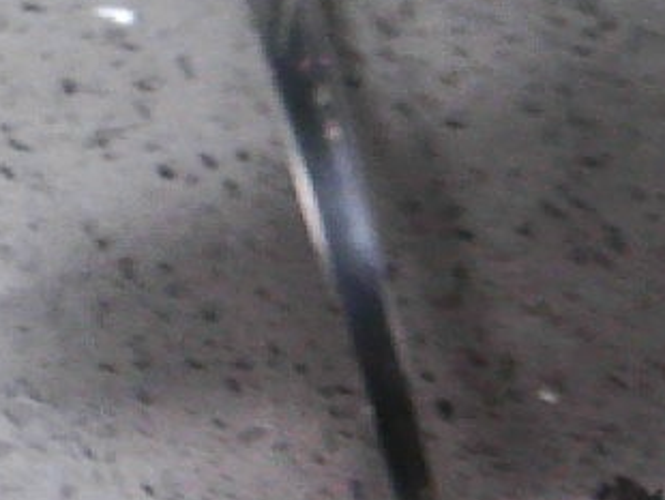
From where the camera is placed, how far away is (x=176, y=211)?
5.45 inches

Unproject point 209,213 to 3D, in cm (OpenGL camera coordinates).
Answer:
(-1.6, 0.5, -13.9)

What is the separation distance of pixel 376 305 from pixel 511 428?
0.088ft

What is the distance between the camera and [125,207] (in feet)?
0.45

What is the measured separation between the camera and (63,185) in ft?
0.45

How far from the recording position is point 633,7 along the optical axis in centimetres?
13.6

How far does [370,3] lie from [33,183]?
0.05 meters

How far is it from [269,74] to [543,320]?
49 millimetres

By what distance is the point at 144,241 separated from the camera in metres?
0.14

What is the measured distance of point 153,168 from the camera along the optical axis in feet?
0.45

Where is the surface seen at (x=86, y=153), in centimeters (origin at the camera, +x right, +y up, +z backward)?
(-3.0, 1.2, -13.7)

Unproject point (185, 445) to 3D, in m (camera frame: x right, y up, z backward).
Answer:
(-0.020, -0.026, -0.145)

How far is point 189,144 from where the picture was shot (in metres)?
0.14

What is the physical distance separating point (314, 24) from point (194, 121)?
0.063ft

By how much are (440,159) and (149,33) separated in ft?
0.13

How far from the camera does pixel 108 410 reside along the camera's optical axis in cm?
14.3

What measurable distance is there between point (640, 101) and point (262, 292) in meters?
0.06

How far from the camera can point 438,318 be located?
0.14 metres
